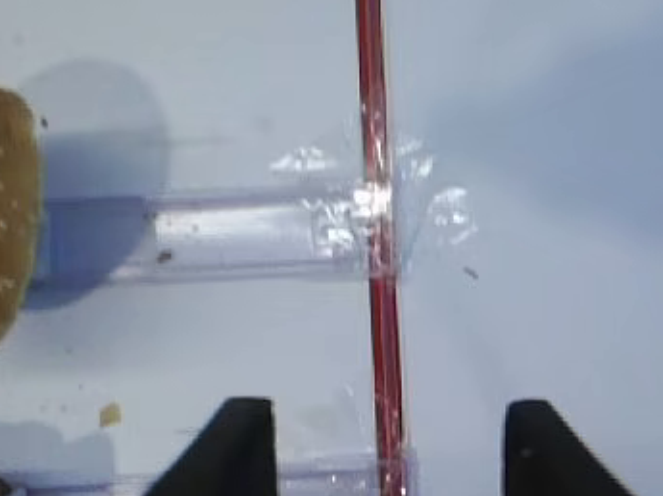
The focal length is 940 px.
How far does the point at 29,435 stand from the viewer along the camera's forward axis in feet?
1.186

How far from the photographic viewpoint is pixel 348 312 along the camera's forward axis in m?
0.358

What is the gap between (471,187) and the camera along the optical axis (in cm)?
35.9

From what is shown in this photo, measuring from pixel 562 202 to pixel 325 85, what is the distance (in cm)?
10.2

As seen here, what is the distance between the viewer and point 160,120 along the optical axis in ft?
1.204

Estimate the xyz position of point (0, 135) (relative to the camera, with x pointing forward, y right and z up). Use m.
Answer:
(0.292, -0.100, 0.034)

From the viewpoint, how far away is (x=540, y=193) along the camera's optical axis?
0.357m

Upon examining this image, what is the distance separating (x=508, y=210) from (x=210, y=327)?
12.2cm

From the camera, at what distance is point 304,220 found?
361 mm

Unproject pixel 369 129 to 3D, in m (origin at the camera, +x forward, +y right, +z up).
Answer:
(0.362, 0.015, 0.046)

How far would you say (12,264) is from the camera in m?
0.282

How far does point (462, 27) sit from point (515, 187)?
66 millimetres

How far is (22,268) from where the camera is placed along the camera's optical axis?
0.933ft

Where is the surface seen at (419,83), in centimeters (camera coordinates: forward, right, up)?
(36.2, 3.4, 6.4)

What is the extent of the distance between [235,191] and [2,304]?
0.105 m

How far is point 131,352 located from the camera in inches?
14.23

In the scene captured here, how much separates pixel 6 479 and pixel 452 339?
0.567ft

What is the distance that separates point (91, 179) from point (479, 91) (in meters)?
0.154
